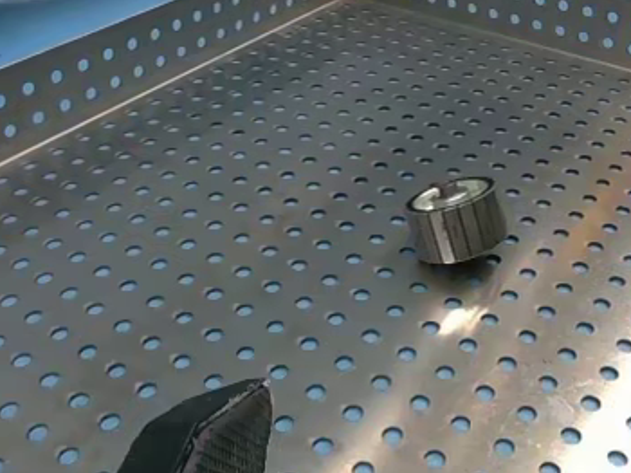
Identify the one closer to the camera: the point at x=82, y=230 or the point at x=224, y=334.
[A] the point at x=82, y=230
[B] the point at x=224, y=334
[B]
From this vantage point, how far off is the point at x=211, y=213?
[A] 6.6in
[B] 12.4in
[B]
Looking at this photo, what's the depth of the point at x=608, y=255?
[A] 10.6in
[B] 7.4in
[A]
